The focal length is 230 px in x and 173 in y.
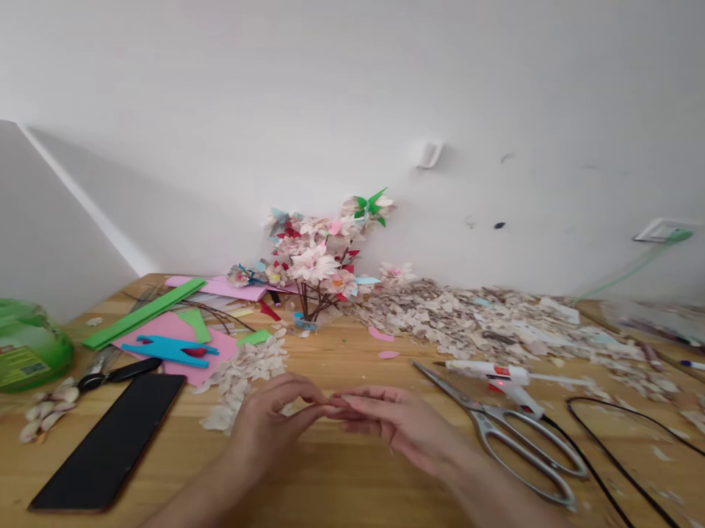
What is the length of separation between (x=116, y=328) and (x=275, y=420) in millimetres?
393

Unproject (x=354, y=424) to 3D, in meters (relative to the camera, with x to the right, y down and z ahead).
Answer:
(0.000, 0.216, 0.240)

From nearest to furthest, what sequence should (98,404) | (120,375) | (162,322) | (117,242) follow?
1. (98,404)
2. (120,375)
3. (162,322)
4. (117,242)

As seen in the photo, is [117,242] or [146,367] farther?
[117,242]

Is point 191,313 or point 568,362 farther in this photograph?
point 568,362

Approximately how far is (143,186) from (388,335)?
709 millimetres

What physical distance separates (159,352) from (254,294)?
22.5 centimetres

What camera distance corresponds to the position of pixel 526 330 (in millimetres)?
590

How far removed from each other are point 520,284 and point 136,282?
3.516 feet

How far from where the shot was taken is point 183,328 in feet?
1.29

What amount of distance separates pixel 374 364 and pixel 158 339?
380 mm

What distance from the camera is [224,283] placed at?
20.81 inches

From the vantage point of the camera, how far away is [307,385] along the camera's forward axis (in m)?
0.23

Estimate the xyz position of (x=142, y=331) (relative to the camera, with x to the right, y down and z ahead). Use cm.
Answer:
(-38.8, 16.7, 37.3)

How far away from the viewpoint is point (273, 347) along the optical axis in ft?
1.35

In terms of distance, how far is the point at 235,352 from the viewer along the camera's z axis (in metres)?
0.38

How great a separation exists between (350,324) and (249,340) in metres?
0.21

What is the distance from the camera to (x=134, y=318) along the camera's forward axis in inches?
15.22

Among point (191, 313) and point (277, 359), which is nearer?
point (277, 359)

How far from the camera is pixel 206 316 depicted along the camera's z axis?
1.438 feet

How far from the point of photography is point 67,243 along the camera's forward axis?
442 mm

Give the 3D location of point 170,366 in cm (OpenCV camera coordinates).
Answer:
(-28.8, 21.8, 32.7)

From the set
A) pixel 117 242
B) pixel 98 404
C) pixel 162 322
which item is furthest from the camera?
pixel 117 242
